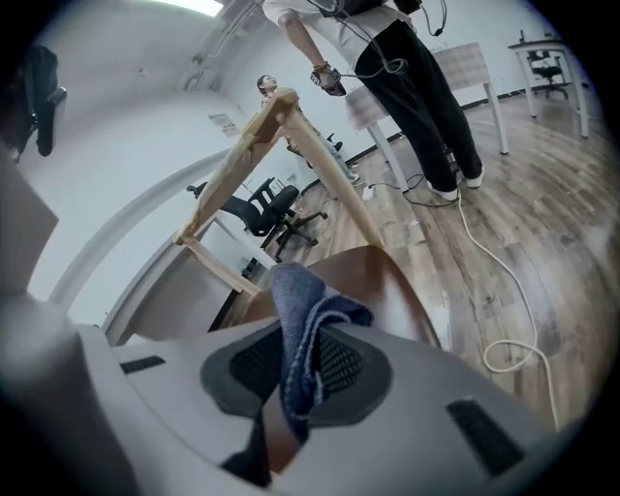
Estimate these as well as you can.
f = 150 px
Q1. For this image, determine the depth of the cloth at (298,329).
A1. 84 mm.

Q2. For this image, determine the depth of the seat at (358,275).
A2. 211 mm.

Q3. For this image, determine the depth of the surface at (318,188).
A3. 2581 mm.

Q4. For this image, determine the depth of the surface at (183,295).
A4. 1148 mm.

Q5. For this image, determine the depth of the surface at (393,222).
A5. 808 mm.

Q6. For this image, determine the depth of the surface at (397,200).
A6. 919 mm.

